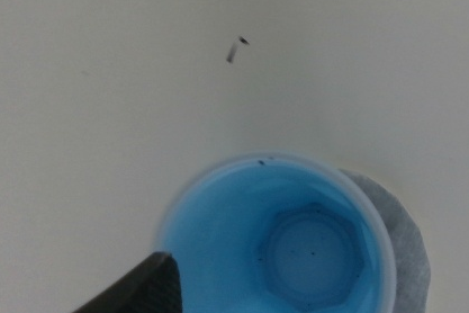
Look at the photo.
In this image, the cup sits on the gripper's left.
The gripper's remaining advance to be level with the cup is 3.5 inches.
